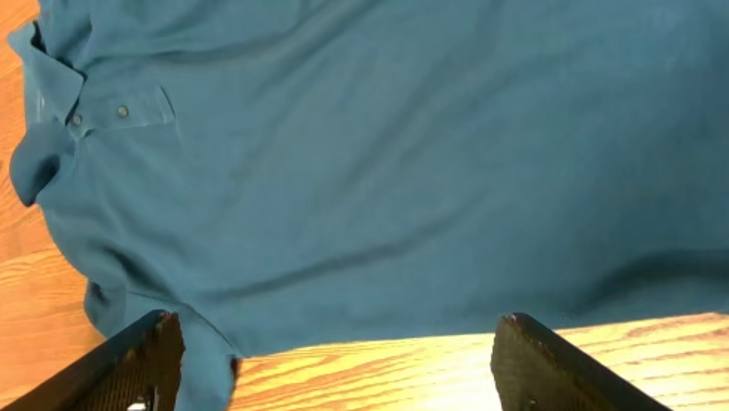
> How far are the pincers' tips from the cloth located at 418,112 (centimetres)? Answer in a sentence.
Measured from the fingertips, the cloth located at 418,112 is 27.5 centimetres away.
